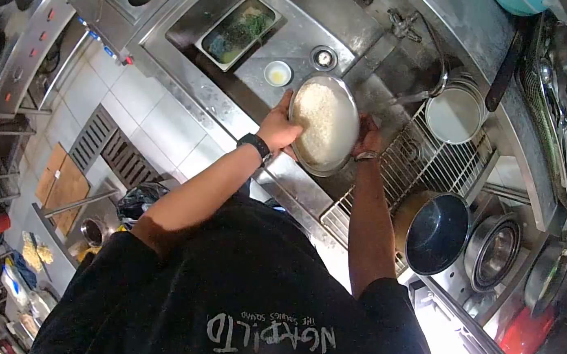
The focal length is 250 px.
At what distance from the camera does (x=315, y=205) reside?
0.68m

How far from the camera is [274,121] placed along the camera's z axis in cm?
43.8

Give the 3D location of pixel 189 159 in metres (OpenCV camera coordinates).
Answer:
(-0.567, -0.103, 1.440)

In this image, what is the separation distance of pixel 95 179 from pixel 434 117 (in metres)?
1.90

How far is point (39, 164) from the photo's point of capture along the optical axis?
4.287 ft

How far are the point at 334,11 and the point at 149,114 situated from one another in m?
1.16

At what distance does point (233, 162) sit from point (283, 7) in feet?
2.67

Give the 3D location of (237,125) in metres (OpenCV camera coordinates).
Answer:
(-0.124, -0.138, 0.658)

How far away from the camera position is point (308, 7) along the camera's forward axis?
80.9 cm

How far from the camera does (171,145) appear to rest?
139.1 cm

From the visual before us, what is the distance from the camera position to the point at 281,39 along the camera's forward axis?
870mm

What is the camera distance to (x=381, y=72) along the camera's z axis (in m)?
0.86

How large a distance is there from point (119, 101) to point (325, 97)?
1395mm

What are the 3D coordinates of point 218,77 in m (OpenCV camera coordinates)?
(-0.242, -0.377, 0.879)

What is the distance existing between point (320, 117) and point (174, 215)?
1.306 feet

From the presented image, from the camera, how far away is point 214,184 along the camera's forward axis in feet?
1.28

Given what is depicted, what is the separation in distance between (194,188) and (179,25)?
59.8 cm

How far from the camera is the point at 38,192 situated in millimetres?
1335
